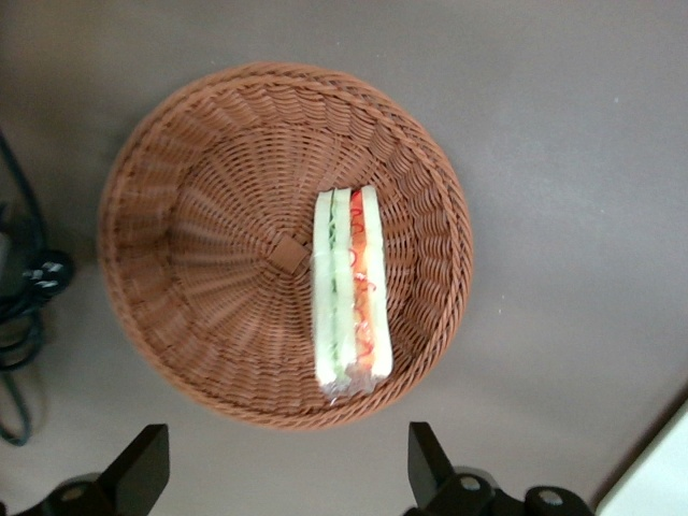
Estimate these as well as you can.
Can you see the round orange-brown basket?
Yes

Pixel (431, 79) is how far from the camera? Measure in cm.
33.0 cm

